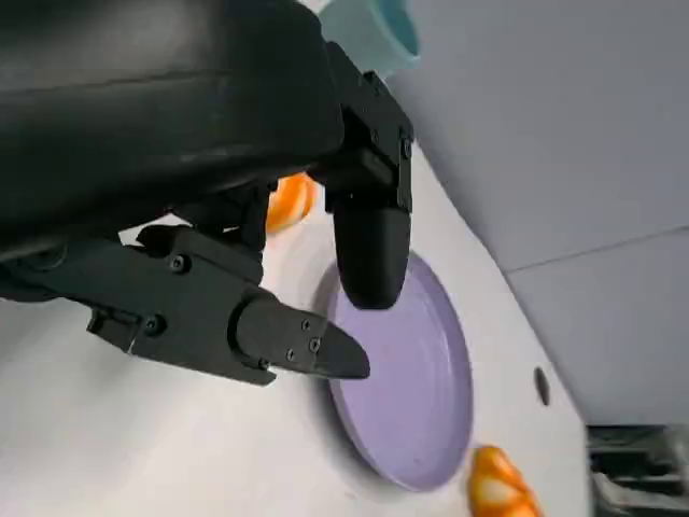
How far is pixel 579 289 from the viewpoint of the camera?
566 millimetres

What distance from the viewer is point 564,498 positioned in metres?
0.593

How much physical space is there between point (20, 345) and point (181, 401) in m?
0.074

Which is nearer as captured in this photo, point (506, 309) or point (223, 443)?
point (223, 443)

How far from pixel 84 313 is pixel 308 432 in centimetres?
15.0

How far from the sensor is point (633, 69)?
40.3 cm

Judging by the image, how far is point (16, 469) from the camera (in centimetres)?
15.8

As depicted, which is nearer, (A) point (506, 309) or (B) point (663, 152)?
(B) point (663, 152)

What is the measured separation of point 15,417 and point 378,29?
0.306 meters

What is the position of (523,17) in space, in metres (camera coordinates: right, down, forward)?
(0.174, -0.245, 0.422)

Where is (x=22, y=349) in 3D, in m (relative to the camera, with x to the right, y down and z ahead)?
(-0.131, 0.036, 0.168)

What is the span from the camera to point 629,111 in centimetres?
42.4

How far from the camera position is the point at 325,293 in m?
0.312

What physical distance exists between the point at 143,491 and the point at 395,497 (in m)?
0.198

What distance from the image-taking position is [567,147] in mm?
472

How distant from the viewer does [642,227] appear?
48.3 cm

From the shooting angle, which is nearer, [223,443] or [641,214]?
[223,443]

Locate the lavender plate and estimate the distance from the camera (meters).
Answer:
[421, 400], 0.365 meters
